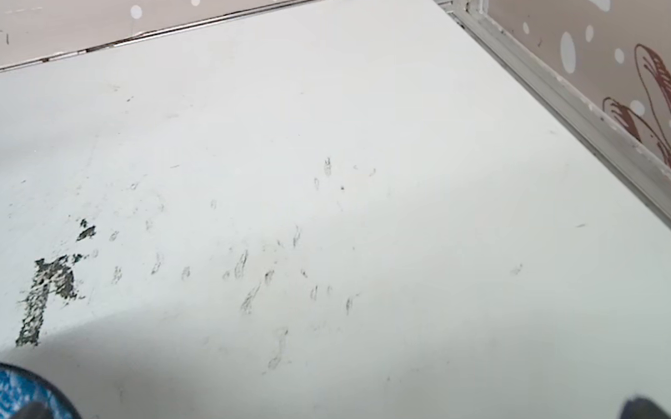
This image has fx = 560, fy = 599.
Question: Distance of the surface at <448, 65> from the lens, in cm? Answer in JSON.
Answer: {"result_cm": 37.4}

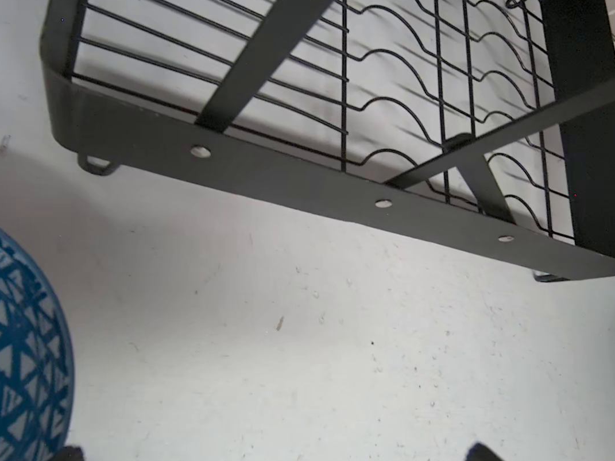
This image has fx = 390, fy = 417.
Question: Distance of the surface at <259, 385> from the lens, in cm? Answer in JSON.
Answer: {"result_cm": 20.5}

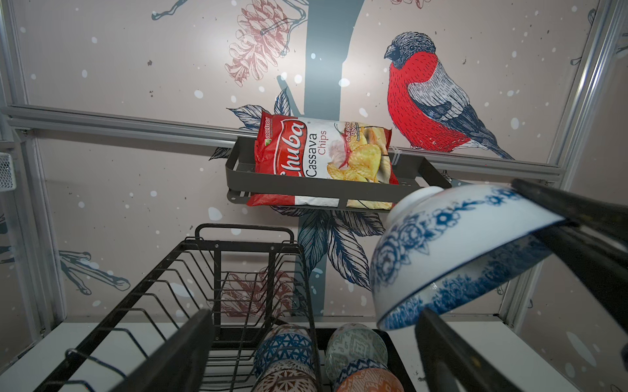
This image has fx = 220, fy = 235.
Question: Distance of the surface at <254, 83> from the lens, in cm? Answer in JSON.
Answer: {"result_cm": 47.6}

